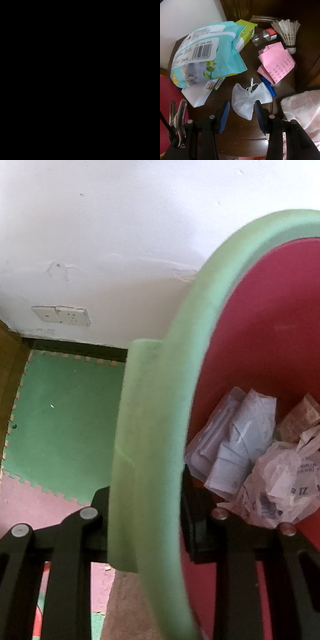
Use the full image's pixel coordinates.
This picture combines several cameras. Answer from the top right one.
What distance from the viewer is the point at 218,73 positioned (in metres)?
0.110

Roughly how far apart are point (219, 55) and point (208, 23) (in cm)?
19.0

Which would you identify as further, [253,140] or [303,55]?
[253,140]

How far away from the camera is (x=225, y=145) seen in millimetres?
152

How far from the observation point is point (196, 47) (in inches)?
4.59

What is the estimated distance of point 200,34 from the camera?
12.2cm

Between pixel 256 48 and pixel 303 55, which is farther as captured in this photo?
pixel 256 48

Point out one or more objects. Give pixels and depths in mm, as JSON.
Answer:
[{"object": "dark wooden table", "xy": [236, 129], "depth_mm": 156}, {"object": "teal packet", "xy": [207, 55], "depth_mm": 109}]

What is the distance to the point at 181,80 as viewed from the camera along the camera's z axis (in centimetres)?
12.6

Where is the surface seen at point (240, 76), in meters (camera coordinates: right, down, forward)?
(0.001, -0.008, 0.175)

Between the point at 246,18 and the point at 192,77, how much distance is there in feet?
0.614

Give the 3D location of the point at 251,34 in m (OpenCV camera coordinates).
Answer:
(0.027, -0.109, 0.157)

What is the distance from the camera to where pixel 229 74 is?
11.0 cm

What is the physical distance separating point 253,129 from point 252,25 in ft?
0.793

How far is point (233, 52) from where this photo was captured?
4.42 inches

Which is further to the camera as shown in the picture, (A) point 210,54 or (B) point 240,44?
(B) point 240,44

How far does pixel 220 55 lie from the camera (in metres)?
0.108

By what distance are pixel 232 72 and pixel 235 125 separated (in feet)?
0.420
